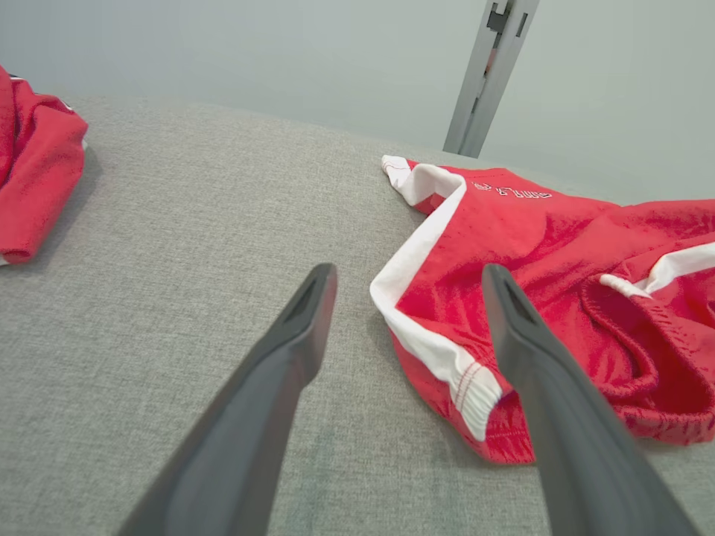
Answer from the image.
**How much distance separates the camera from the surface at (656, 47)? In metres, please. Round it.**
The camera is 0.53 m from the surface at (656, 47).

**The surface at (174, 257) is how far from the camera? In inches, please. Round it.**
About 8 in from the camera.

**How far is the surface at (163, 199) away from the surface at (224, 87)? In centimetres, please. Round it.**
I get 48 cm.

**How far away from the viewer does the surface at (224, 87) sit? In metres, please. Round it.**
0.64 m or so.

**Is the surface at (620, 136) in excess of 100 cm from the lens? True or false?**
false

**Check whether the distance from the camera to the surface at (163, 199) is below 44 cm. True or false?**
true

